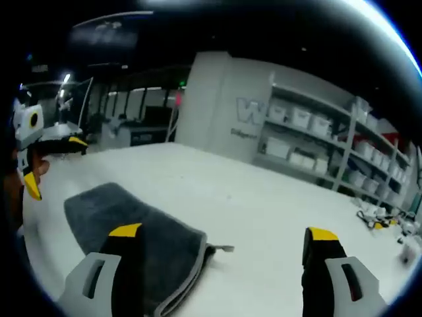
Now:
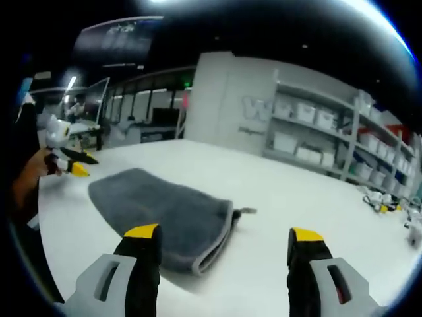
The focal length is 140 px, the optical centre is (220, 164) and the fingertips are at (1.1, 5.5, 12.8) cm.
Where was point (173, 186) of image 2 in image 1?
[145, 210]
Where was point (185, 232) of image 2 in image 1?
[151, 271]
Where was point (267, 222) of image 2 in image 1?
[248, 251]
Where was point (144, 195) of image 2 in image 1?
[114, 218]
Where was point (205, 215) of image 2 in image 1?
[175, 250]
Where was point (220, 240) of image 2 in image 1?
[188, 283]
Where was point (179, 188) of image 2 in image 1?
[151, 213]
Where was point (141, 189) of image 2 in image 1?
[112, 212]
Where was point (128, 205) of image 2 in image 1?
[98, 229]
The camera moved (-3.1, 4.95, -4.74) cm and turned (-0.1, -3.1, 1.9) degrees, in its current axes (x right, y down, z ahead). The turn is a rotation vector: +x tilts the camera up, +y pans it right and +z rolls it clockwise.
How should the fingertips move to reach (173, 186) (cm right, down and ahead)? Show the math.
Match in image 1: (145, 210)
Lens distortion: too large to triangulate
Depth by eye ≈ 32.0 cm
Right of the camera ≈ -11.3 cm
Down from the camera ≈ 5.3 cm
From the fingertips = (right, down, depth) − fingertips = (-11.3, 5.3, 32.0) − (1.1, 5.5, 12.8) = (-12.4, -0.2, 19.2) cm
If I closed now, would that point be between the fingertips? no
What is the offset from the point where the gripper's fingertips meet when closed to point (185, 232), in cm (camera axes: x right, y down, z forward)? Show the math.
Match in image 1: (151, 271)
Lens distortion: too large to triangulate
Depth by eye ≈ 18.7 cm
Right of the camera ≈ -5.2 cm
Down from the camera ≈ 10.2 cm
From the fingertips = (right, down, depth) − fingertips = (-5.2, 10.2, 18.7) − (1.1, 5.5, 12.8) = (-6.3, 4.7, 5.9) cm
If I closed now, would that point be between the fingertips? no
